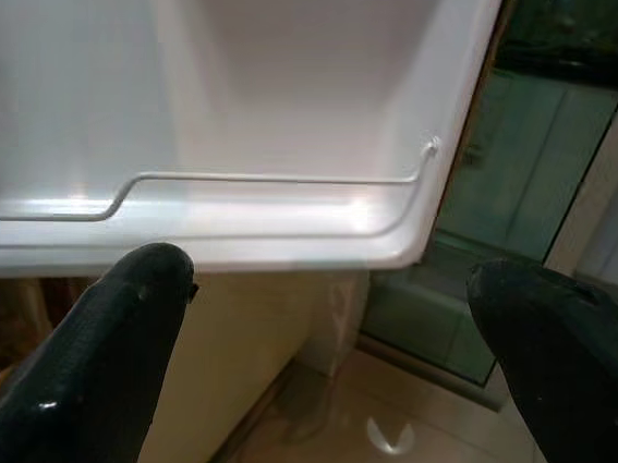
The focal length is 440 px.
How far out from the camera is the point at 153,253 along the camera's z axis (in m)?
0.088

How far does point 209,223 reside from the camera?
0.914 ft

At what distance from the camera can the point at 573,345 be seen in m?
0.069

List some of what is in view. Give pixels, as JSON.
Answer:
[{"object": "wire rail", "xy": [266, 178]}]

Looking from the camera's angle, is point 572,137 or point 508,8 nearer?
point 508,8

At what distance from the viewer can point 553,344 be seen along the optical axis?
74mm

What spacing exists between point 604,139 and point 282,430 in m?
0.835

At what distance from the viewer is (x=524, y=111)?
0.891m

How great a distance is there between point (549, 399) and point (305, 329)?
900mm

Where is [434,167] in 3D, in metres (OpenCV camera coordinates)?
(0.076, -0.039, 0.269)

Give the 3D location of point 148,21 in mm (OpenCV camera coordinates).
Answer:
(-88, -116, 239)

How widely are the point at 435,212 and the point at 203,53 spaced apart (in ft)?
0.563

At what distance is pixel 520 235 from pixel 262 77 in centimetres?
81.8

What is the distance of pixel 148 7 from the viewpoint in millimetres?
236

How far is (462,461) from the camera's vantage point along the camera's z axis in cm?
90.5

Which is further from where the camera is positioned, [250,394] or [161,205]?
[250,394]

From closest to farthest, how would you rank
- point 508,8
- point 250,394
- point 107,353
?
point 107,353 < point 508,8 < point 250,394

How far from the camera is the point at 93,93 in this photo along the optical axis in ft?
0.812
